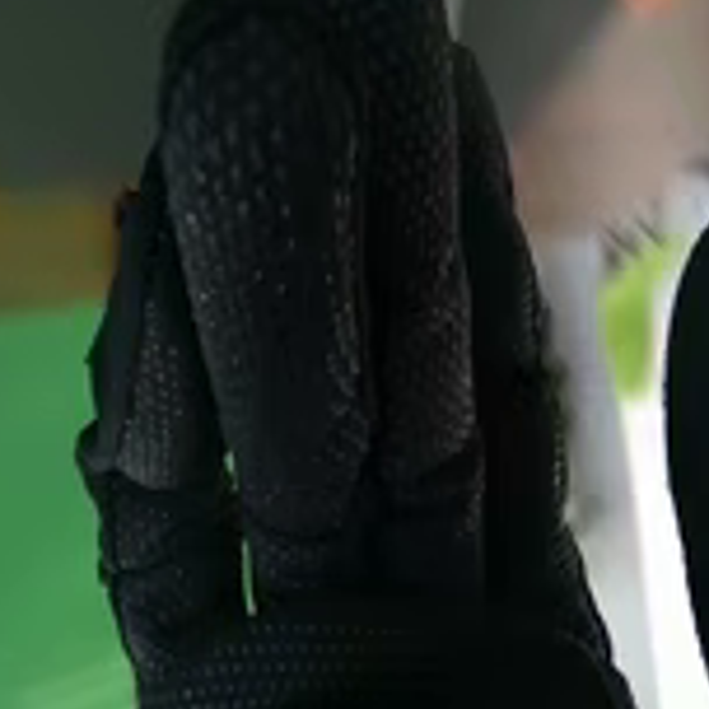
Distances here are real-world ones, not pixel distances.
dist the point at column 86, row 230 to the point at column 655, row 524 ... 2.82 m
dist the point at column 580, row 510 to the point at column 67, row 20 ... 2.99 m
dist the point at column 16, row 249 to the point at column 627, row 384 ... 2.86 m
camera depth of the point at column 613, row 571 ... 2.68 m
